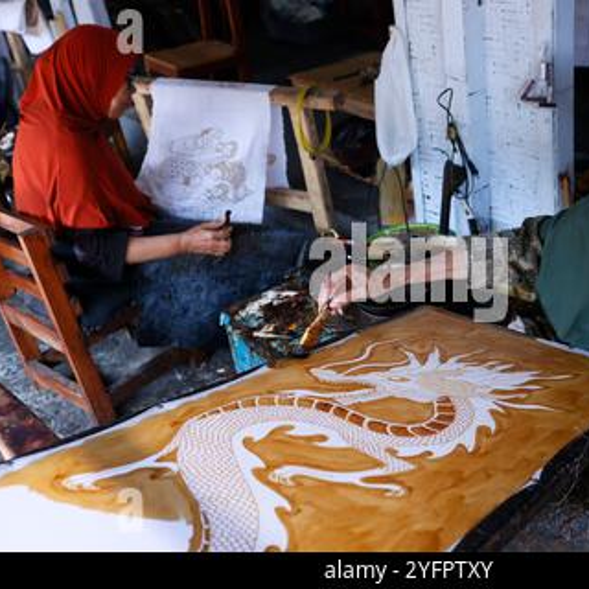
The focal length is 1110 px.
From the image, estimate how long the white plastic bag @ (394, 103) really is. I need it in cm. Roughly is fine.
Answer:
44cm
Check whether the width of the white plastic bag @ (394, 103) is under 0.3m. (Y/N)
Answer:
Y
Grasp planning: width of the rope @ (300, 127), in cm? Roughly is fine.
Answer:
11cm
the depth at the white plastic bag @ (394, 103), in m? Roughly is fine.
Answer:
3.49m
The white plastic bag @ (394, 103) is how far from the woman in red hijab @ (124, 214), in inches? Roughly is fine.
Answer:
36in
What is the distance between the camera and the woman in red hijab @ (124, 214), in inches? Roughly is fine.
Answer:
137in
